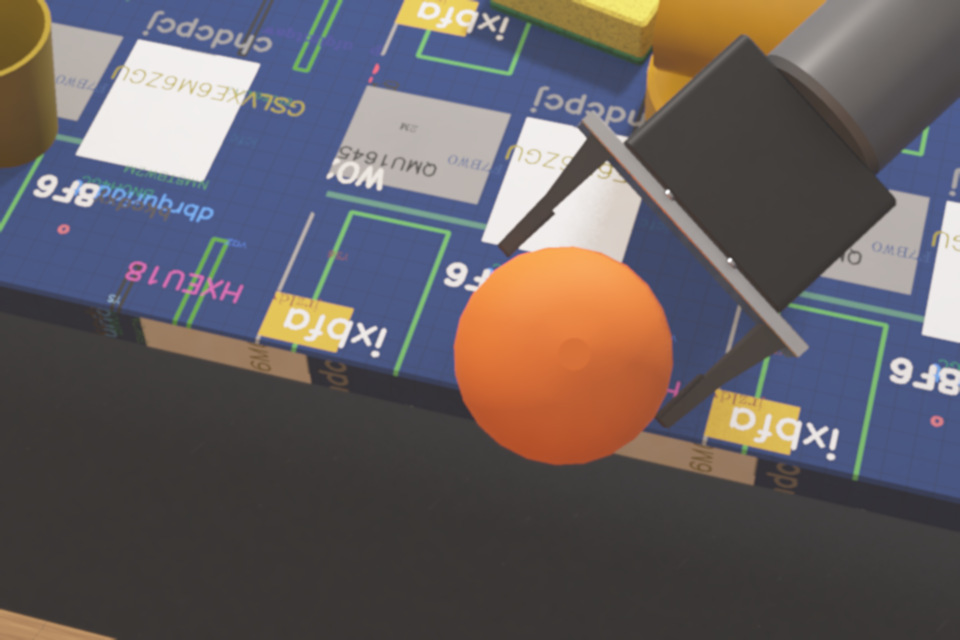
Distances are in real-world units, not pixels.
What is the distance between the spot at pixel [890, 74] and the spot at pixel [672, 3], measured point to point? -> roughly 329 millimeters
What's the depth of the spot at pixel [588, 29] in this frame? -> Roughly 1147 millimeters.
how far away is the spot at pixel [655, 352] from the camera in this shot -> Around 692 millimeters.
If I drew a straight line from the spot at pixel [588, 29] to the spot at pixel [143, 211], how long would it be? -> Around 282 millimeters.
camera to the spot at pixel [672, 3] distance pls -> It's roughly 1016 millimeters from the lens.
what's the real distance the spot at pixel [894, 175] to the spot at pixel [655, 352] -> Best guess: 447 millimeters.
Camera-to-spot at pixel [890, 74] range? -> Somewhere near 700 millimeters.
